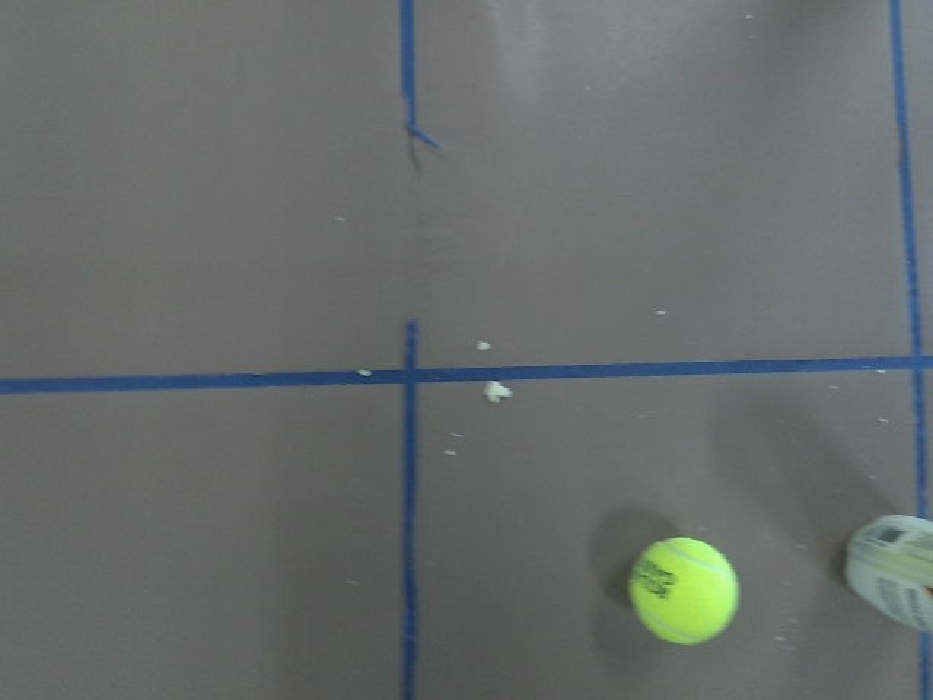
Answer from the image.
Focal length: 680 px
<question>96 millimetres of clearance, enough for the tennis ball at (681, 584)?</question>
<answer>yes</answer>
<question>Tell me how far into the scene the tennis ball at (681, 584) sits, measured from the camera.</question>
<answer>~432 millimetres</answer>
